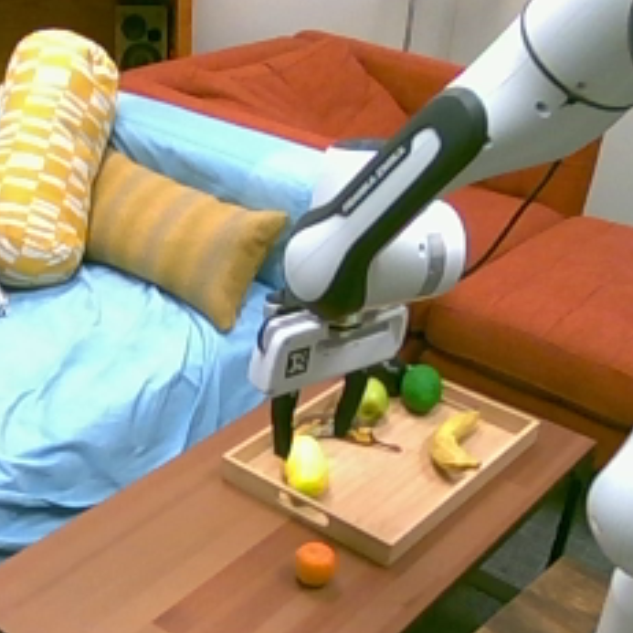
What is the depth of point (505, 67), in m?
0.80
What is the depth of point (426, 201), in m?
0.87
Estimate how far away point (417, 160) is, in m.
0.85
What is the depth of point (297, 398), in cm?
116.1
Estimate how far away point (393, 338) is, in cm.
119.9
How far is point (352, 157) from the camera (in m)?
1.02
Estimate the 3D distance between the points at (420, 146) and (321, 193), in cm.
20.7
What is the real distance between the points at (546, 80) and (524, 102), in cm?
2.2
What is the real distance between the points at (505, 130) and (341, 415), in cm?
47.5
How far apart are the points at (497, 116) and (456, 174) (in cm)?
5.2
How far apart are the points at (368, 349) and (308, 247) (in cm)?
25.8
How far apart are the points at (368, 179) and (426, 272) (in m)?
0.13
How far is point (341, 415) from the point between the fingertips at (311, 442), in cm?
4.8
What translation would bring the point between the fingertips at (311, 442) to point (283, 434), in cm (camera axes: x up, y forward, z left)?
0.8, -4.8, 3.6
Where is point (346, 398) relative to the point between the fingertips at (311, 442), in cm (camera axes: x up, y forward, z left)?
5.0, -1.0, -3.9
